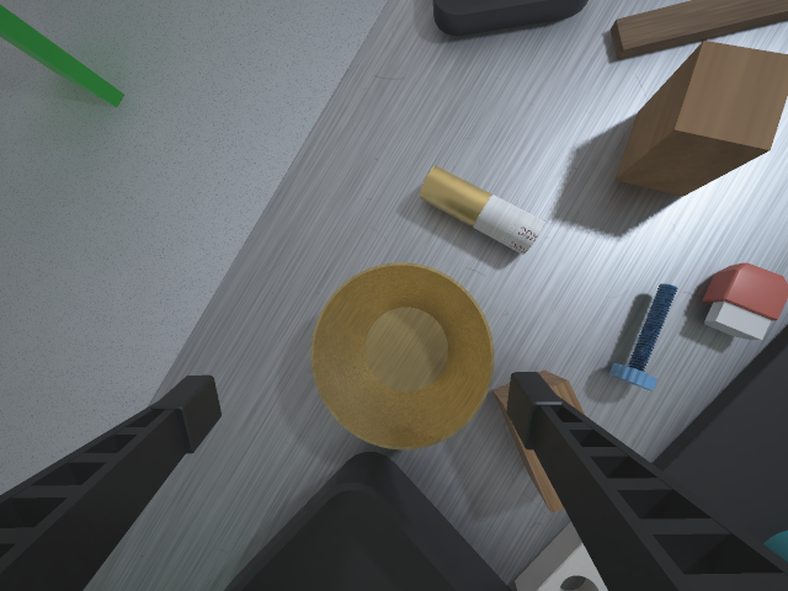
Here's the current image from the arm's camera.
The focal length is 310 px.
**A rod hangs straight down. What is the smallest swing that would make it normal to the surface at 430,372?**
about 1°

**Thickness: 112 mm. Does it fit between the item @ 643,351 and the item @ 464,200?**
no

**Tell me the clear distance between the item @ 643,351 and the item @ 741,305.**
about 18 mm

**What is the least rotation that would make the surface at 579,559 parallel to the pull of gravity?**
about 89°

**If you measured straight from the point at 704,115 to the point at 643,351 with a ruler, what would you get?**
about 110 mm

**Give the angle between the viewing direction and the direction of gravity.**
about 10°

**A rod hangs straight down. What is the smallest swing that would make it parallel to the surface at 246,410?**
about 90°

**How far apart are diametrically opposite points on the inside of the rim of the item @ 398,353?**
about 90 mm

